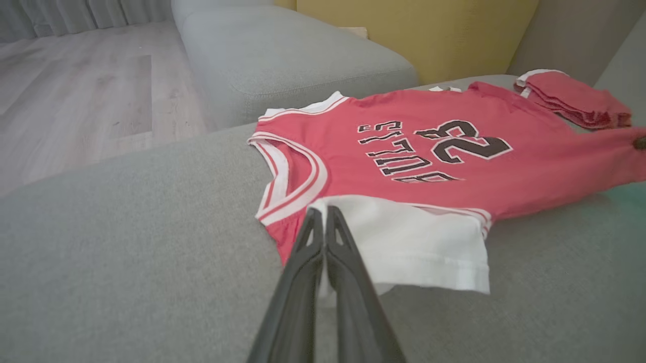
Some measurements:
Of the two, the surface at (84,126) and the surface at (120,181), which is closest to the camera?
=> The surface at (120,181)
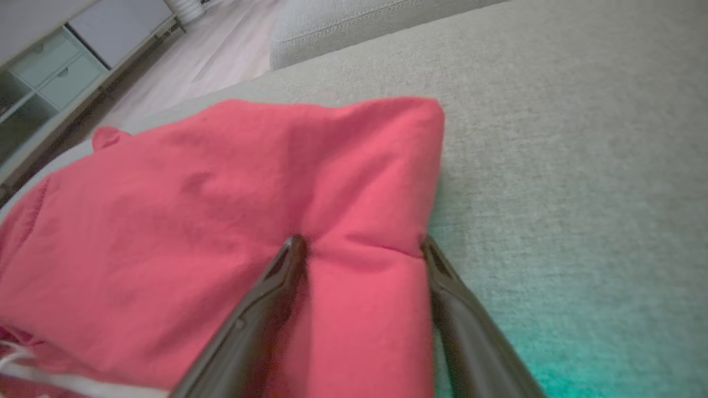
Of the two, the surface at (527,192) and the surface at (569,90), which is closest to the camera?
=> The surface at (527,192)
